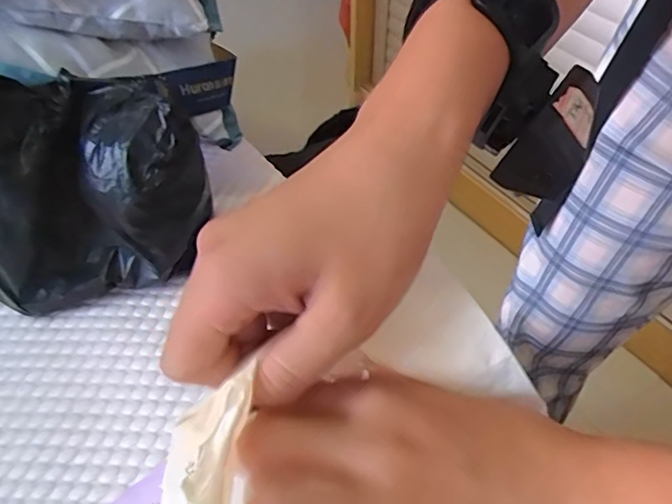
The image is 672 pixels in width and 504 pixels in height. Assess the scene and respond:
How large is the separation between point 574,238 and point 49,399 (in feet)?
1.725

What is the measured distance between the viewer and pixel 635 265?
467 millimetres

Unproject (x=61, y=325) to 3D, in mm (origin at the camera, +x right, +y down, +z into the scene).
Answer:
(-300, 80, 596)

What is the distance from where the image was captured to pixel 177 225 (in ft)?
1.889

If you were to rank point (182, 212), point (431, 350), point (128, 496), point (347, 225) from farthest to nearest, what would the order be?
point (182, 212) → point (128, 496) → point (431, 350) → point (347, 225)

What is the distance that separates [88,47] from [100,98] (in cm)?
9.1

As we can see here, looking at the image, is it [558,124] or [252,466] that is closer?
[252,466]

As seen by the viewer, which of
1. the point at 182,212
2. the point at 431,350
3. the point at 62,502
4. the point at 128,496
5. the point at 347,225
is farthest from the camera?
the point at 182,212

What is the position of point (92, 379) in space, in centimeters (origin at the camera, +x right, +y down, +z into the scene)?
(-24.6, 12.9, 55.2)

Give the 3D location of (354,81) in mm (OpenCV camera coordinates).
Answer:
(52, -467, 1470)

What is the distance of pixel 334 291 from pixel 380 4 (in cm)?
133.3

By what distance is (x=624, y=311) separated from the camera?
1.683 ft

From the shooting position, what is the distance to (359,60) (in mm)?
1434

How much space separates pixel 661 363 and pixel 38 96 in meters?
1.100

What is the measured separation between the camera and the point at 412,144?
18.0cm

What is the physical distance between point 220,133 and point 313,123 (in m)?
1.706

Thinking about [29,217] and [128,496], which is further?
[29,217]

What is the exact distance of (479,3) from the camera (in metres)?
0.203

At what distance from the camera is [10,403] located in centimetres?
53.9

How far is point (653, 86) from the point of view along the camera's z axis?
389mm

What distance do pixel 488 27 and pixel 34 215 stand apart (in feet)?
1.675

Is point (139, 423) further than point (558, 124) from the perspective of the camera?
Yes

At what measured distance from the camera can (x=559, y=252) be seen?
19.73 inches
